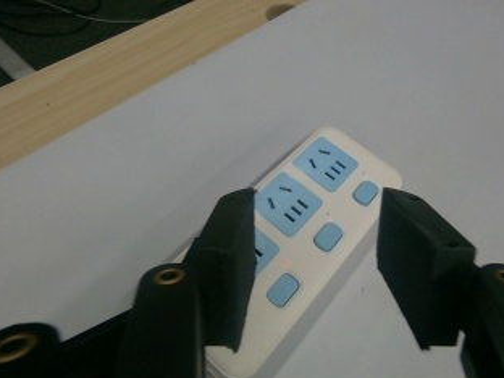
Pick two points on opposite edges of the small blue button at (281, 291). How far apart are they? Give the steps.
Actual size ≈ 1.7 cm
Edge pixels: (272, 303), (293, 278)
Size in the image = √((293 - 272)² + (303 - 278)²) = 33 px
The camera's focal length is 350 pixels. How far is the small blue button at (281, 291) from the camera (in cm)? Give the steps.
Distance from the camera = focal length × actual size / size in the image = 350 × 1.7 / 33 = 18.0 cm
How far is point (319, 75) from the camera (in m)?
0.321
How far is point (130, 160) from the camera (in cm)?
25.0
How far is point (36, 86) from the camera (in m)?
0.299
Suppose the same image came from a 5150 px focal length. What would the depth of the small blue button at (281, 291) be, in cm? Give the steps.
Distance from the camera = focal length × actual size / size in the image = 5150 × 1.7 / 33 = 265.3 cm
